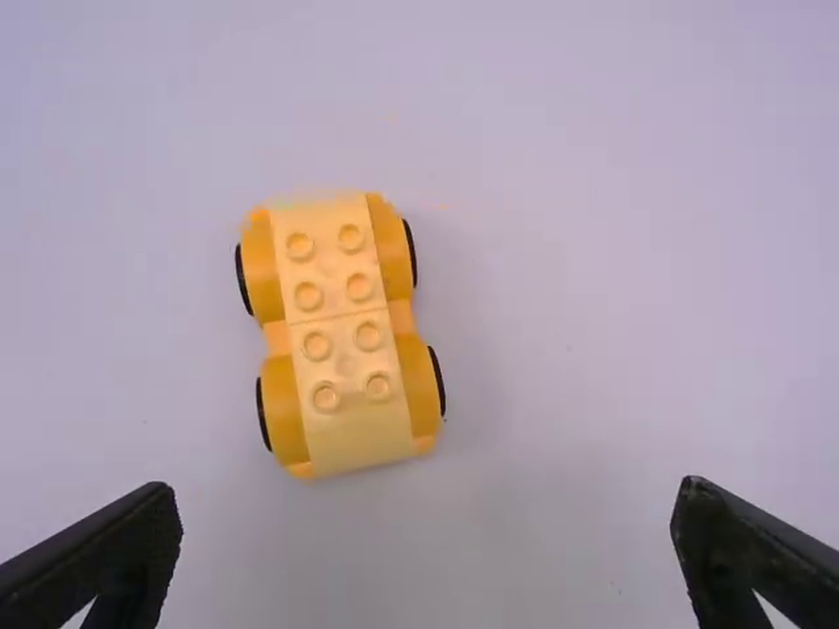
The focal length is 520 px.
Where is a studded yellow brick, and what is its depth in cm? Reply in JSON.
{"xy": [350, 393], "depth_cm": 15.3}
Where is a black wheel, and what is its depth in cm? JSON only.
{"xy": [240, 269], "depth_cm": 17.0}
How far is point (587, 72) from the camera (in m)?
0.234
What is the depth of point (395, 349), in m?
0.158
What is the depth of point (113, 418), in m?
0.181
